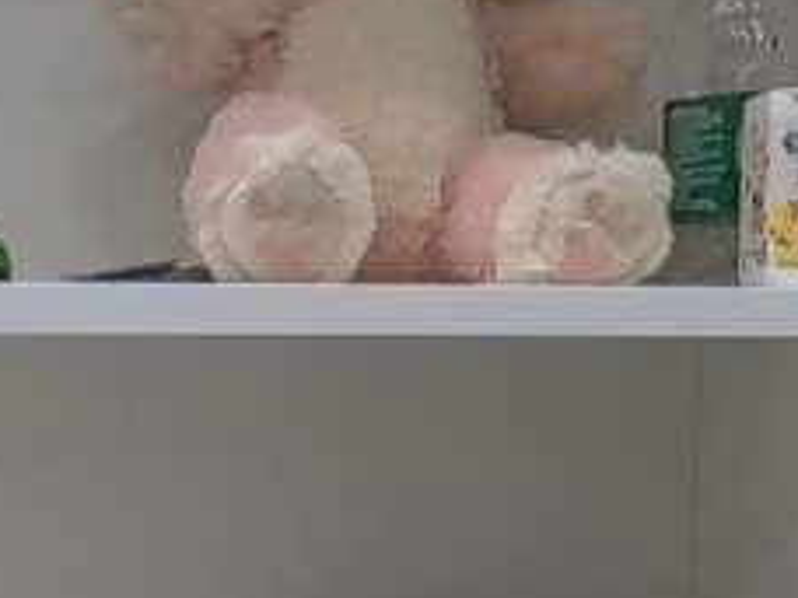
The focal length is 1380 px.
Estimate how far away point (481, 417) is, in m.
0.741
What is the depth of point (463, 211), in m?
0.575
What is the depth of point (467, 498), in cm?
74.5
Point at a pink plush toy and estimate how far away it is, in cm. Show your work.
Position in the image: (390, 68)
Opposite edges: (124, 6), (621, 6)
Size in the image = 621 - 124 = 497 px
Real size ~ 22.7 cm
Depth = focal length * real size / size in the image = 1380 * 22.7 / 497 = 63.0 cm
